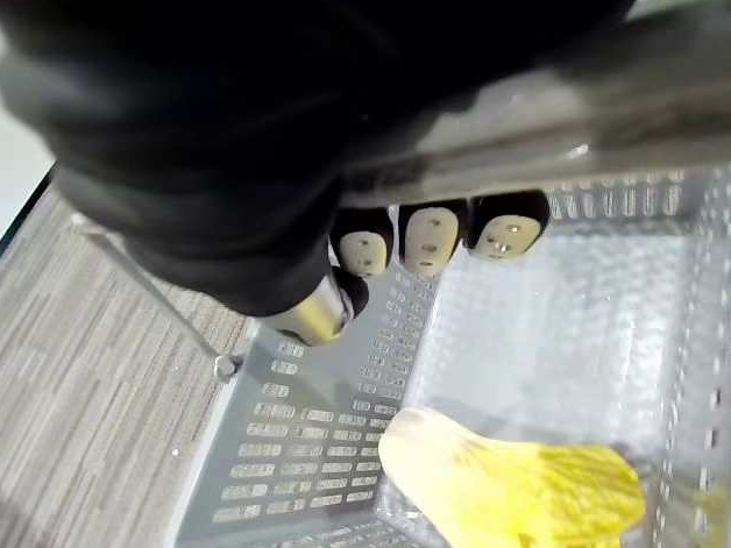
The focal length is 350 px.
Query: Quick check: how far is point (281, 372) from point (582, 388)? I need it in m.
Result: 0.227 metres
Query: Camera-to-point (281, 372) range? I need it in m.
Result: 0.229 metres
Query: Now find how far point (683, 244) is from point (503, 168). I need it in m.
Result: 0.309 metres
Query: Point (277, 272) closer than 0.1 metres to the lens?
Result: yes
